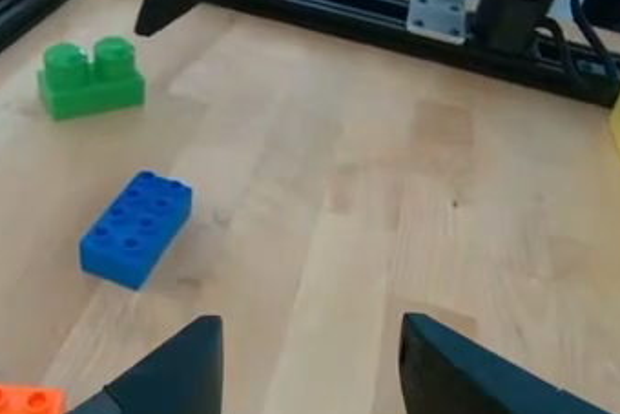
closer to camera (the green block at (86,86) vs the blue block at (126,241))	blue block
